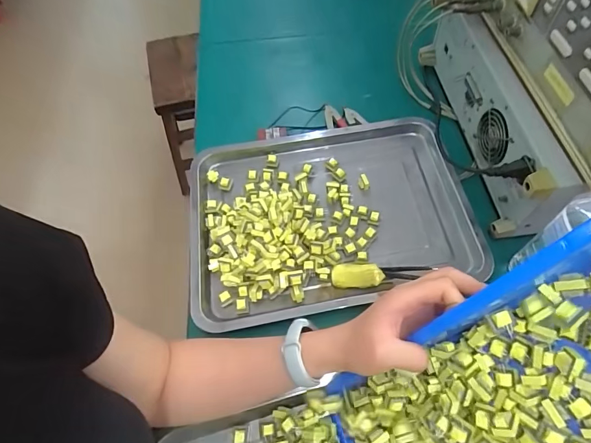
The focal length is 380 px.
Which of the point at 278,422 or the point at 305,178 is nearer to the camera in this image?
the point at 278,422

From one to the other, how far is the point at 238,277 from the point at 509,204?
1.244ft

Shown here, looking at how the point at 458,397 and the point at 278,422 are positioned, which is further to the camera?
the point at 278,422

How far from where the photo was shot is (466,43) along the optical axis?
54.0 cm

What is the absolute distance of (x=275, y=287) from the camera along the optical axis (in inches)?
19.09

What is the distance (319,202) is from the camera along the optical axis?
0.553 metres

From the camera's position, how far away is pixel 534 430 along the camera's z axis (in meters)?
0.272

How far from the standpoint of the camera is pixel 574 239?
0.213m

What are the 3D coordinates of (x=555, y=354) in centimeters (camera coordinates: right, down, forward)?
(19.3, 9.9, 26.2)

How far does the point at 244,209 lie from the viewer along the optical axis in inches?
20.70

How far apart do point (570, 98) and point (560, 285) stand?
262mm

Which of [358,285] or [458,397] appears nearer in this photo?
[458,397]

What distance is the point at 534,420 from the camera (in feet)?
0.901

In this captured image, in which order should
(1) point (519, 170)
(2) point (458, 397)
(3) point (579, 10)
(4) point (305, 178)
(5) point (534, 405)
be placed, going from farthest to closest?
(4) point (305, 178) → (1) point (519, 170) → (3) point (579, 10) → (2) point (458, 397) → (5) point (534, 405)

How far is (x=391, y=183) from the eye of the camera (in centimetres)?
56.0

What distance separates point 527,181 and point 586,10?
0.178m

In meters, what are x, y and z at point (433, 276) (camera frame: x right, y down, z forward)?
(0.119, 0.047, 0.314)

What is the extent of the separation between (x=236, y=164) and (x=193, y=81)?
0.650m

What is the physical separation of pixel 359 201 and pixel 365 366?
0.293 metres

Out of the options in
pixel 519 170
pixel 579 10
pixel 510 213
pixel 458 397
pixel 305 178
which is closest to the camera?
pixel 458 397

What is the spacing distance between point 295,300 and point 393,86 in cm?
74.5

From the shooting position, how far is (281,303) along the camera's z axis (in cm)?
49.9

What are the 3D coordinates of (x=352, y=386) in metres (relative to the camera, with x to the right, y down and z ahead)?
(0.064, 0.182, 0.410)
